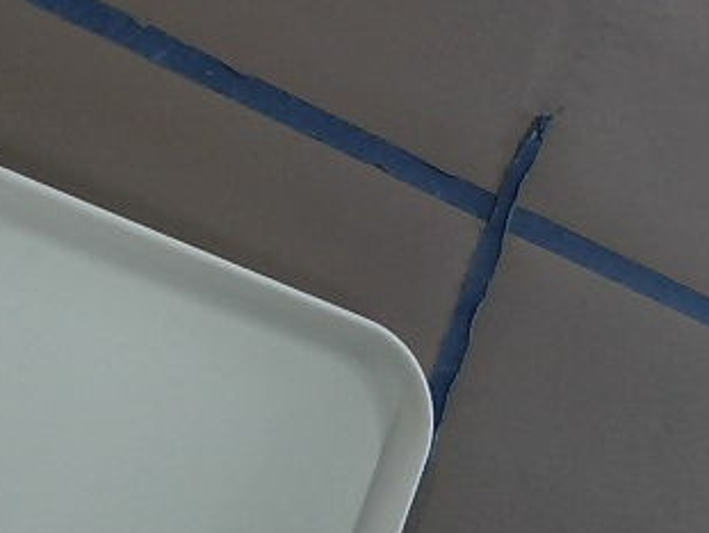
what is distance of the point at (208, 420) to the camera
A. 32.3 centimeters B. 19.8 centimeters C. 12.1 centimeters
A
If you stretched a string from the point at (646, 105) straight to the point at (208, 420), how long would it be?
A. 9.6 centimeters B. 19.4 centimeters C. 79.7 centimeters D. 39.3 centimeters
B
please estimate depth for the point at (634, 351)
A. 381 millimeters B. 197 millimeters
A
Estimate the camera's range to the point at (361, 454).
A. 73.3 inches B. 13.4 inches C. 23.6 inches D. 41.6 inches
B
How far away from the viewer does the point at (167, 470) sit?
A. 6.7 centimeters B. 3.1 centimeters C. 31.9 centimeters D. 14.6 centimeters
C
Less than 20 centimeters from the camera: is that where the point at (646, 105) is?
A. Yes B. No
B
